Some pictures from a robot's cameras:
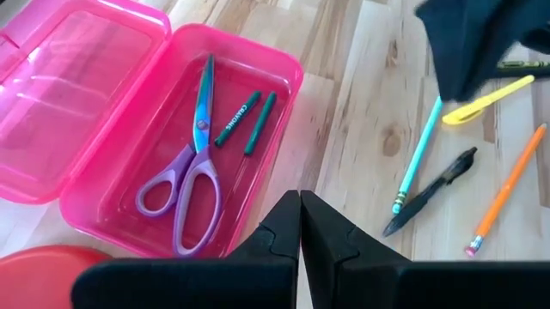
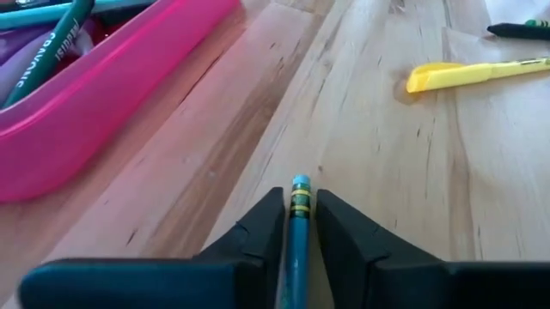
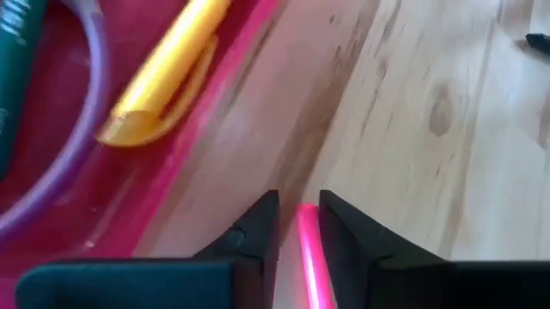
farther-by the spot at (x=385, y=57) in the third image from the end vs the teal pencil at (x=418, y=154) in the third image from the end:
49 mm.
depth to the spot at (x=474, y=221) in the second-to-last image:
86 mm.
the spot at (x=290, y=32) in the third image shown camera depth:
139 mm.
